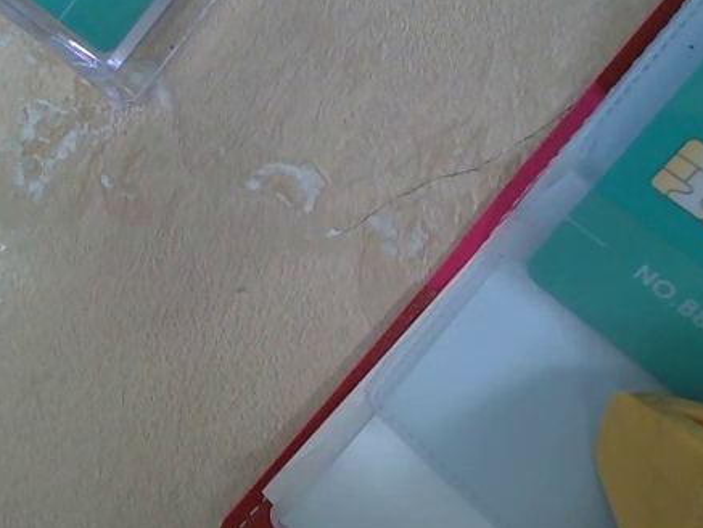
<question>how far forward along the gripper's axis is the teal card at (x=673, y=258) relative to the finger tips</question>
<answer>0.6 cm</answer>
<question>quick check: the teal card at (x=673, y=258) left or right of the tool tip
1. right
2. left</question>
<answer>1</answer>
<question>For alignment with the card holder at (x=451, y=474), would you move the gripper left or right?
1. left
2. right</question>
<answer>2</answer>
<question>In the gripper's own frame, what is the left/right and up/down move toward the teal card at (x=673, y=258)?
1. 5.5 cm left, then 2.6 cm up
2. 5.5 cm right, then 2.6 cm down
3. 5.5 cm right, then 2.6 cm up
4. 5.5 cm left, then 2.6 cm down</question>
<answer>3</answer>
